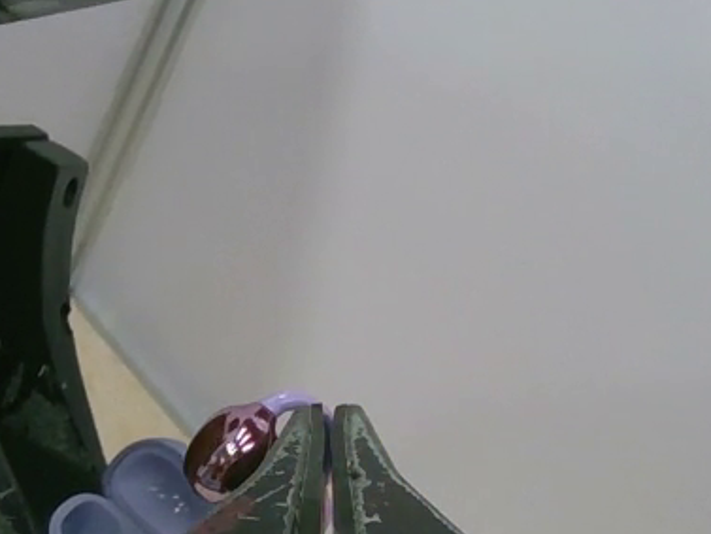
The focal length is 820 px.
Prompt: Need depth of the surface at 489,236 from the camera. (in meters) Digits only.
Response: 0.658

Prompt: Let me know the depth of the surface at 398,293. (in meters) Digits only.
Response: 0.702

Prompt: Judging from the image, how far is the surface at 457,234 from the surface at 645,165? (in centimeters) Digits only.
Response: 15.7

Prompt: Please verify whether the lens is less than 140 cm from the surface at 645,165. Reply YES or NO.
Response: YES

